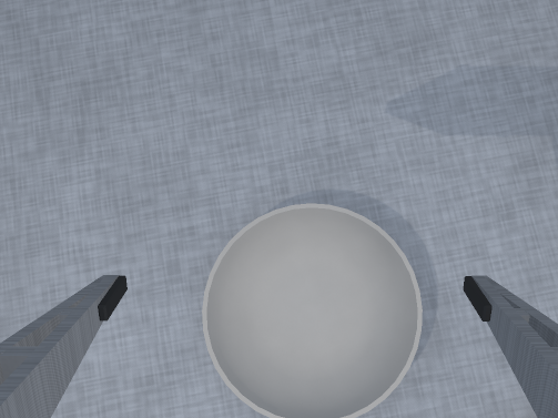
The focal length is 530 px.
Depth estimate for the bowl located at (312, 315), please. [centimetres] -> 37.4cm, roughly.
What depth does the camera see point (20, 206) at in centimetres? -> About 41.0cm from the camera.
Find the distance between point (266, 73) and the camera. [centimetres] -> About 42.0cm.
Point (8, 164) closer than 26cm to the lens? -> No
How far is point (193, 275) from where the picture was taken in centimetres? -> Approximately 39.0cm.
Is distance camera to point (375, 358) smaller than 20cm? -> No
